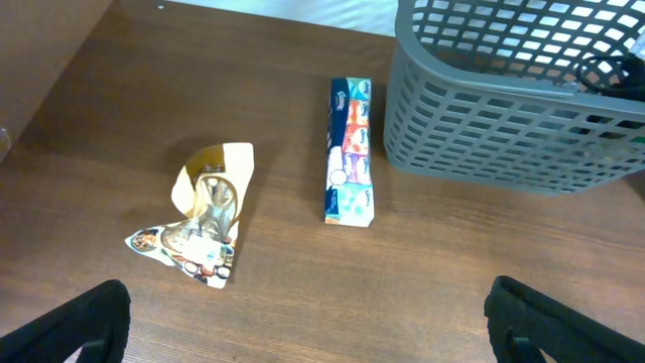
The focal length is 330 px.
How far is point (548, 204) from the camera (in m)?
0.571
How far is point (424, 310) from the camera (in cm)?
48.2
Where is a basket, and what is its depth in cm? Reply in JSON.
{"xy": [496, 122], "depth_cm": 38.2}
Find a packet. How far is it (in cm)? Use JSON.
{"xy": [191, 245], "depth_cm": 45.9}
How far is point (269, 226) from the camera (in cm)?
52.2
